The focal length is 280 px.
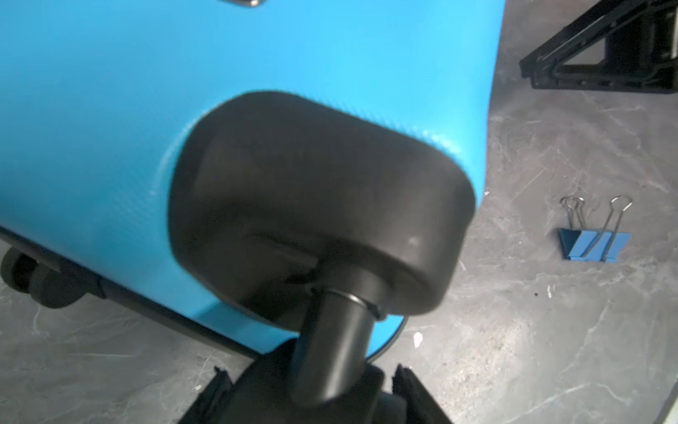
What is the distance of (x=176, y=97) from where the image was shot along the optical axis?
74 mm

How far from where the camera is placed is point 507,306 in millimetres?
294

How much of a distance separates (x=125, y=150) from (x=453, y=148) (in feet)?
0.275

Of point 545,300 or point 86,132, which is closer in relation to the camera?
point 86,132

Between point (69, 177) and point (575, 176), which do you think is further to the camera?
point (575, 176)

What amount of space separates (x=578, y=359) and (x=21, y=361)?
0.537 m

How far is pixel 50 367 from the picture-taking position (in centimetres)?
23.2

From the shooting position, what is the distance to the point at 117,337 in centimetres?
24.7

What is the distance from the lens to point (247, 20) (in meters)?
0.085

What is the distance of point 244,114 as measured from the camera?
0.069 meters

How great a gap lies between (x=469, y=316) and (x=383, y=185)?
0.276 m

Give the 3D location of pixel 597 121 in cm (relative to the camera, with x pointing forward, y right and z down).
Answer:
(39.0, 32.8, -10.6)

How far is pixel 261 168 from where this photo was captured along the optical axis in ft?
0.208

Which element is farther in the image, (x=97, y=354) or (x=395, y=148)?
(x=97, y=354)

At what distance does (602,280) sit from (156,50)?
420 mm

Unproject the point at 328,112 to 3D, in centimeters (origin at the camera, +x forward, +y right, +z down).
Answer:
(6.9, -0.3, -2.2)

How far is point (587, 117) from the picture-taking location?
0.391 m
